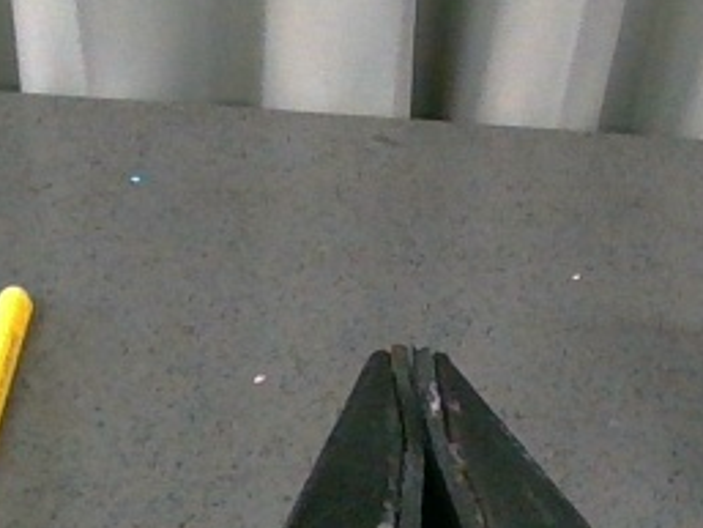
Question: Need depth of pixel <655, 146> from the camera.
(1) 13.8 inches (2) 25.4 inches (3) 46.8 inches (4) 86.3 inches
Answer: (2)

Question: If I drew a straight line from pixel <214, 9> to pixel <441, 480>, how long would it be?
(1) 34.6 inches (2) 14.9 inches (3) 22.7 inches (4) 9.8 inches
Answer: (3)

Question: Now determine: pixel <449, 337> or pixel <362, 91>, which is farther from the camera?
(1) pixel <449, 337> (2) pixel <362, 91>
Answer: (2)

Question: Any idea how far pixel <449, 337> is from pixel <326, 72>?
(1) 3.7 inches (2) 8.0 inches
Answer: (2)

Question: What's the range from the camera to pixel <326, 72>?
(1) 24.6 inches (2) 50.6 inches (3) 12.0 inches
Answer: (1)

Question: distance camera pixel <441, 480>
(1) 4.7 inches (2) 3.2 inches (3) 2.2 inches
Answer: (2)

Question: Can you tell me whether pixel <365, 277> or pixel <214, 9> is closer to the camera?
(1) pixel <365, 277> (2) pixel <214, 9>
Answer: (1)

